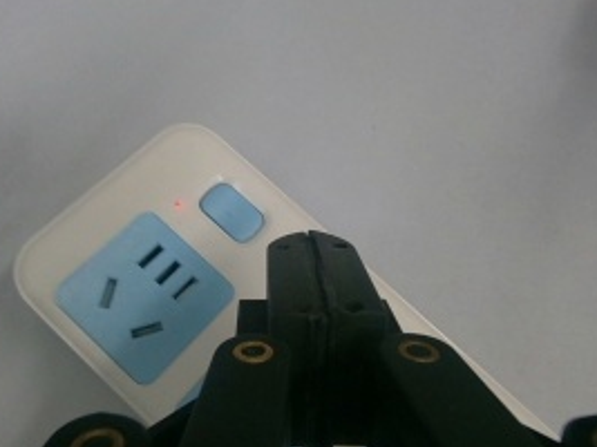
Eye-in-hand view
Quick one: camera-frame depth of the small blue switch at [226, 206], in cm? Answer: roughly 14.0 cm
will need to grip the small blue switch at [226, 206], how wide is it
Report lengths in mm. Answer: roughly 11 mm
